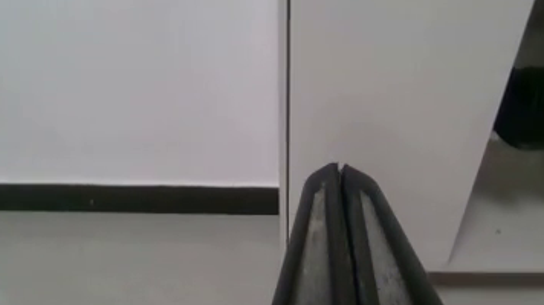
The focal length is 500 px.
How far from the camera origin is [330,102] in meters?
0.494

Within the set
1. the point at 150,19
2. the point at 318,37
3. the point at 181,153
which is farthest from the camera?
the point at 181,153

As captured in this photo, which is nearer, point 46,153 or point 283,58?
point 283,58

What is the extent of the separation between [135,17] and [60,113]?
0.211 metres

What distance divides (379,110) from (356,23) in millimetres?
94

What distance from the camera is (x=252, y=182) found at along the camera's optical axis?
0.870m

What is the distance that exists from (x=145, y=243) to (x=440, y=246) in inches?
19.39

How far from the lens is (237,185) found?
2.868 ft

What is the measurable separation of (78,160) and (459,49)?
0.641m

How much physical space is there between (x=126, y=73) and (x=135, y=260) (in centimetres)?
30.1

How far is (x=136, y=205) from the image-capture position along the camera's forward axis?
0.898 m

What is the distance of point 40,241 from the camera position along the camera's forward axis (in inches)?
33.93

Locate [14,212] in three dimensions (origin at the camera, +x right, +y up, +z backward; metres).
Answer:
(-0.462, -0.110, -0.916)

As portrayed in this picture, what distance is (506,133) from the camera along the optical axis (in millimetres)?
579

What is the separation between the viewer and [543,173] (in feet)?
2.616

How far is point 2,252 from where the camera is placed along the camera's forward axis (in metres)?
0.845

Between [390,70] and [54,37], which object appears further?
[54,37]

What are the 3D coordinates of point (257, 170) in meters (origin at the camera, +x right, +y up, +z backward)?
(-0.024, -0.031, -0.854)

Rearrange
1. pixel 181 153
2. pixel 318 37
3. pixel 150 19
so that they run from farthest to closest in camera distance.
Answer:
1. pixel 181 153
2. pixel 150 19
3. pixel 318 37

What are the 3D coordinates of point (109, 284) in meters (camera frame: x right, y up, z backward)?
(-0.258, -0.210, -0.790)

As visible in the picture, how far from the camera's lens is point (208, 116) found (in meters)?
0.794

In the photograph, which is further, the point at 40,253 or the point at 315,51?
the point at 40,253

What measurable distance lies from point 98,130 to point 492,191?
63.3 centimetres
